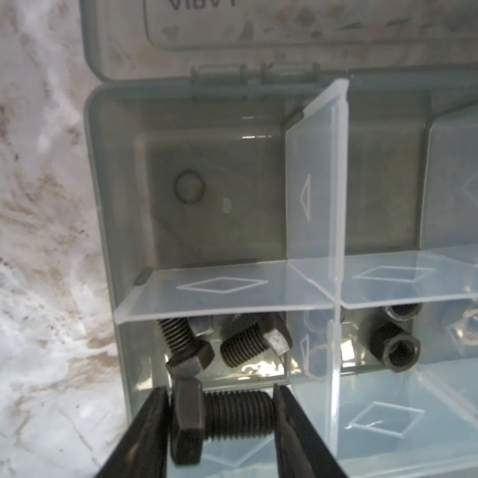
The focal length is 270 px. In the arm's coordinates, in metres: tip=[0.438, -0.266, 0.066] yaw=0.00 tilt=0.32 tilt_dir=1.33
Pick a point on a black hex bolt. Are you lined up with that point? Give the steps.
Black hex bolt: pixel (230, 418)
Where the gripper would land: (220, 406)
Gap right in the image: about 0.003 m
Gap up in the image: about 0.002 m
Image right, in the arm's axes = (cos(yaw), sin(yaw)) = (cos(0.00), sin(0.00)) = (1.000, 0.000)
Image up, in the arm's axes = (-sin(yaw), cos(yaw)) = (0.000, 1.000)
Move = gap right * image right + gap up * image up = 0.003 * (1.000, 0.000) + 0.002 * (0.000, 1.000) = (0.003, 0.002) m
Target = tip + move = (0.438, -0.266) + (0.003, 0.002) = (0.441, -0.264) m
Length of the move = sqrt(0.003^2 + 0.002^2) = 0.004 m
Lined up (within 0.02 m)? 0.004 < 0.02, so yes
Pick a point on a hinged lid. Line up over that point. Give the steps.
Hinged lid: pixel (341, 33)
Where the gripper would land: (220, 406)
Gap right in the image: about 0.062 m
Gap up in the image: about 0.139 m
Image right, in the arm's axes = (cos(yaw), sin(yaw)) = (cos(0.00), sin(0.00)) = (1.000, 0.000)
Image up, in the arm's axes = (-sin(yaw), cos(yaw)) = (0.000, 1.000)
Move = gap right * image right + gap up * image up = 0.062 * (1.000, 0.000) + 0.139 * (0.000, 1.000) = (0.062, 0.139) m
Target = tip + move = (0.438, -0.266) + (0.062, 0.139) = (0.500, -0.127) m
Length of the move = sqrt(0.062^2 + 0.139^2) = 0.152 m
Lined up to begin with (within 0.02 m)? 0.152 >= 0.02, so no
